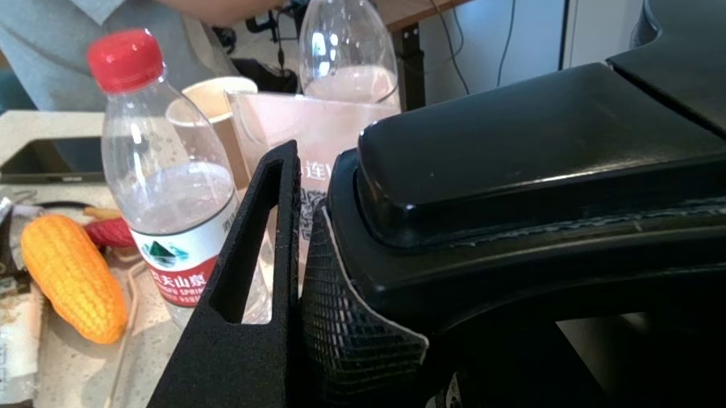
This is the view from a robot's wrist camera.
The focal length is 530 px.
what's the real distance the spot at (307, 139) to the toy corn cob @ (73, 275)
In centimeters, please. 20.7
Quick one: the spot at (64, 18) or the toy corn cob @ (73, 275), which is farther out from the camera? spot at (64, 18)
I'd like to know which is nearer the camera: the spot at (393, 7) or the spot at (146, 335). spot at (146, 335)
